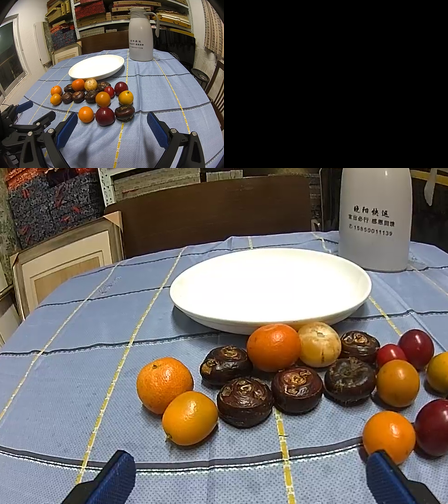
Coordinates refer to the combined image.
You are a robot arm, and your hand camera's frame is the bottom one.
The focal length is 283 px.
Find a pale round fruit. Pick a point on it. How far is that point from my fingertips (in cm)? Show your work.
Where the fingertips would meet: pixel (249, 448), depth ≈ 13.1 cm
Pale round fruit: pixel (318, 344), depth ≈ 23.5 cm
Ahead = object depth − fingertip depth = 23.5 − 13.1 = 10.4 cm
Right of the fingertips ≈ 5.9 cm
Down from the fingertips ≈ -6.1 cm
Straight-line distance = √(ahead² + right² + down²) = √(10.4² + 5.9² + (-6.1)²) = 13.4 cm
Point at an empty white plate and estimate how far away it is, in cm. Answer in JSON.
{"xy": [270, 288], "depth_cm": 38.6}
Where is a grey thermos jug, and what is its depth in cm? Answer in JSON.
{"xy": [376, 196], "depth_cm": 36.0}
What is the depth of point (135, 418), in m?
0.225
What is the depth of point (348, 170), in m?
0.369
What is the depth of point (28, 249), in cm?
95.6
